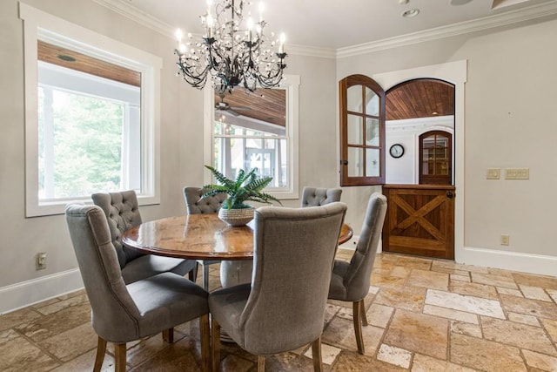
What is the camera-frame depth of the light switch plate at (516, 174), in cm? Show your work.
Opposite edges: (504, 174), (529, 174)
Physical size parallel to the image plane ≈ 28.4 cm
Size in the image = 529 − 504 = 25 px
Focal length ≈ 300 px
Distance from the camera = focal length × physical size ÷ size in the image = 300 × 28.4 ÷ 25 = 340.8 cm
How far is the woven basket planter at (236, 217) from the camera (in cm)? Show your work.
Opposite edges: (218, 216), (254, 215)
Physical size parallel to the image plane ≈ 25.4 cm
Size in the image = √((254 − 218)² + (216 − 215)²) = 36 px
Distance from the camera = focal length × physical size ÷ size in the image = 300 × 25.4 ÷ 36 = 211.7 cm
